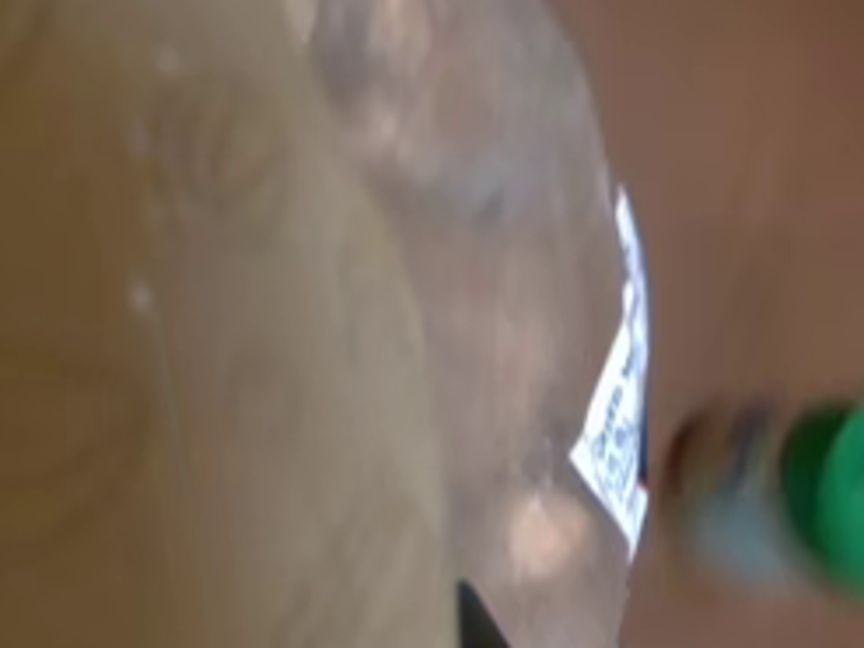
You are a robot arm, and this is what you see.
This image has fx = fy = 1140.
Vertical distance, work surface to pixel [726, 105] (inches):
0
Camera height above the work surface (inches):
14
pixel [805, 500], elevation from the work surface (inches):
2
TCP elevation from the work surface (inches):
11
